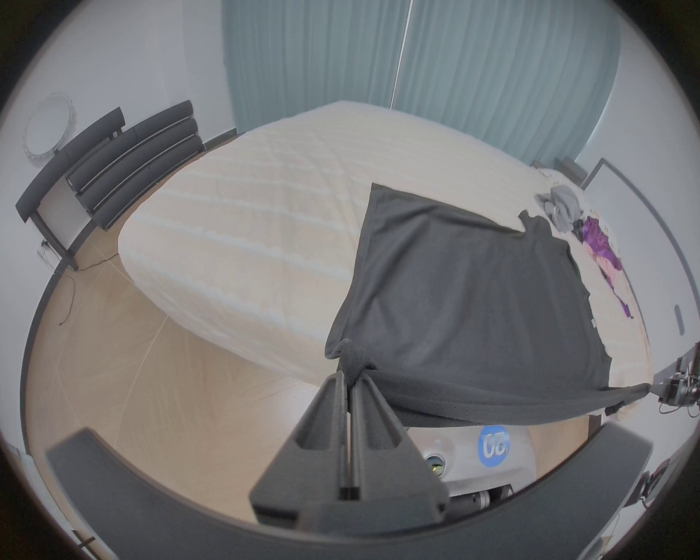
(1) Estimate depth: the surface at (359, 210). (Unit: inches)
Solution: 11.8 in.
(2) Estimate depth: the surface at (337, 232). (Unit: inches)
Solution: 10.6 in.
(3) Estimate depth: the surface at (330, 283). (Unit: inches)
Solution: 8.8 in.
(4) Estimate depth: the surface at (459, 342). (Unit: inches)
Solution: 7.6 in.
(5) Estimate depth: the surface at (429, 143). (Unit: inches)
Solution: 23.1 in.
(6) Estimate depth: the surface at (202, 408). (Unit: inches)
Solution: 17.0 in.
